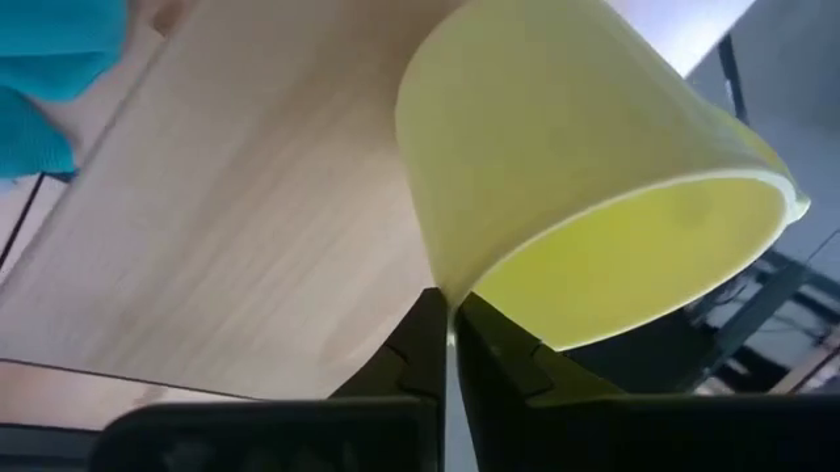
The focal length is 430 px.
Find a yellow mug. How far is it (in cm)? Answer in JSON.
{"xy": [601, 194], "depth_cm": 7.9}
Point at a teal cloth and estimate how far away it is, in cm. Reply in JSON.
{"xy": [62, 34], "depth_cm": 19.2}
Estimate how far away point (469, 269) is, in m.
0.089
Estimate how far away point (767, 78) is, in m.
2.096
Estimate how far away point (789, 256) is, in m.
2.656
